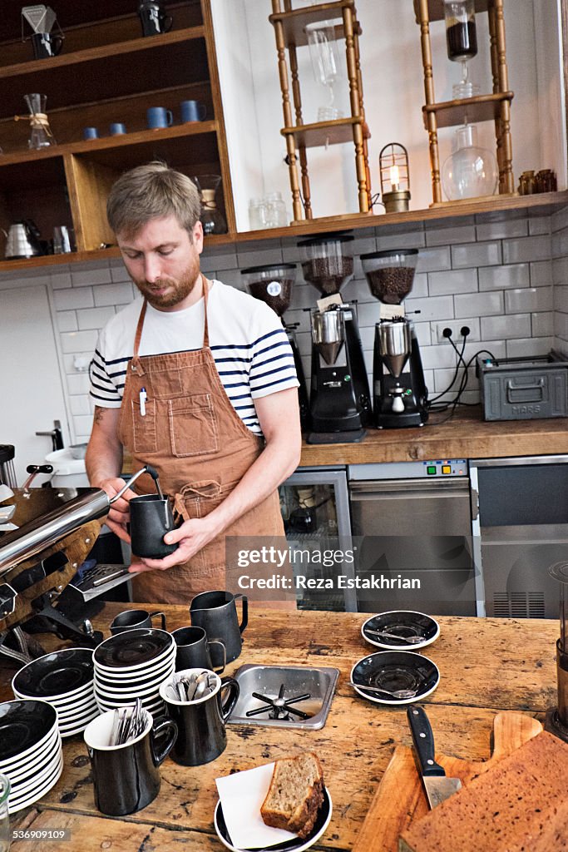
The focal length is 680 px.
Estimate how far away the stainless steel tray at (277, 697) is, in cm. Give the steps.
Edge pixels: (234, 677), (337, 685)
True span ≈ 18.4 cm
Span in pixels = sqrt((337 - 234)^2 + (685 - 677)^2) = 103 px
Distance from the camera = focal length * true span / span in pixels = 680 * 18.4 / 103 = 121.5 cm
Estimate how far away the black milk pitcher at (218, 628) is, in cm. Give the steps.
Edge pixels: (226, 591), (226, 664)
True span ≈ 13.7 cm
Span in pixels = 664 - 591 = 73 px
Distance from the camera = focal length * true span / span in pixels = 680 * 13.7 / 73 = 127.6 cm
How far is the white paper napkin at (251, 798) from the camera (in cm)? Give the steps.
Edge pixels: (243, 770), (266, 848)
True span ≈ 10.6 cm
Span in pixels = sqrt((266 - 243)^2 + (848 - 770)^2) = 81 px
Distance from the camera = focal length * true span / span in pixels = 680 * 10.6 / 81 = 89.0 cm
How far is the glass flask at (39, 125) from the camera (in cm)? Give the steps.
Edge pixels: (37, 93), (42, 149)
True span ≈ 25.6 cm
Span in pixels = sqrt((42 - 37)^2 + (149 - 93)^2) = 56 px
Distance from the camera = focal length * true span / span in pixels = 680 * 25.6 / 56 = 310.9 cm
